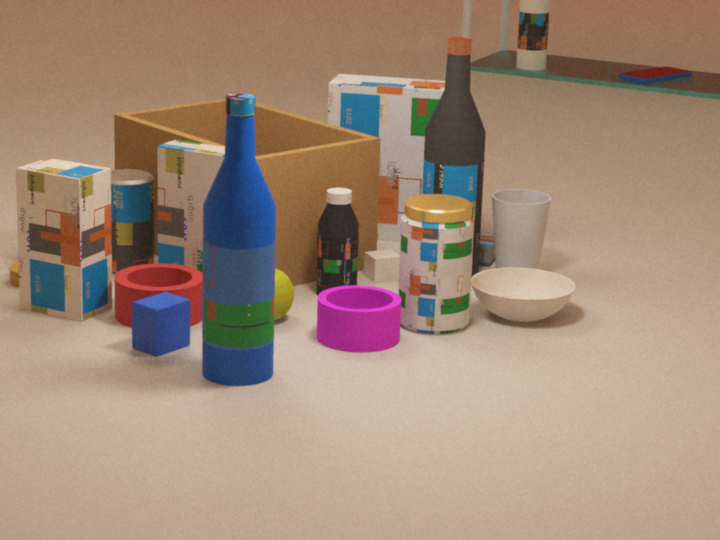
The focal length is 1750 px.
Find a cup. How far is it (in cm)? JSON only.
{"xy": [519, 227], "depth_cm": 217.7}
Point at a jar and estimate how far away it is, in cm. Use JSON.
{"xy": [436, 263], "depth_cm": 197.7}
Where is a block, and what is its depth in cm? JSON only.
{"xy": [382, 266], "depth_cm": 218.5}
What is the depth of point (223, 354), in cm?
182.5
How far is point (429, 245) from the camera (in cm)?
197.2
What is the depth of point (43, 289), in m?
2.026
